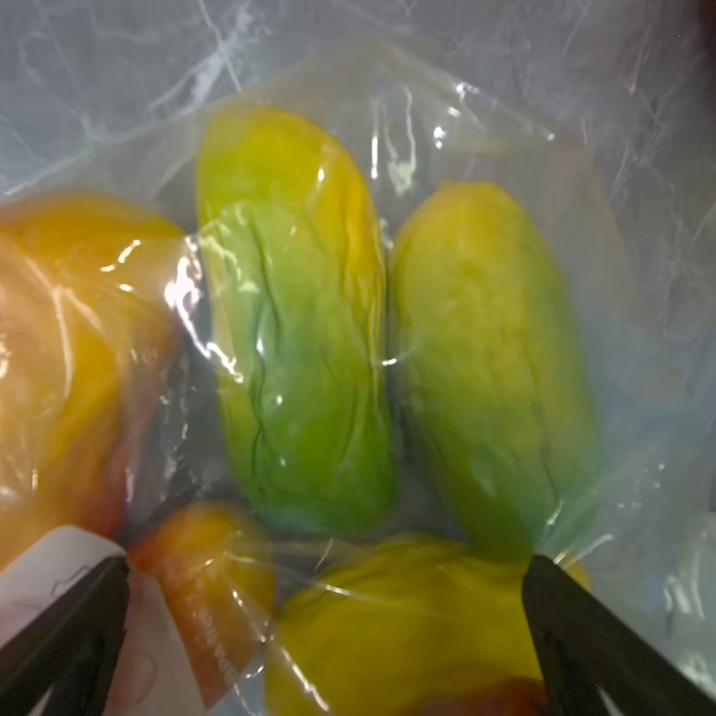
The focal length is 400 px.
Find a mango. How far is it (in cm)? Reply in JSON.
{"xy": [292, 252], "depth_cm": 10.6}
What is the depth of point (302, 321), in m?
0.106
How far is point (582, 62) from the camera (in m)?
0.166
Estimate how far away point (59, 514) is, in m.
0.098
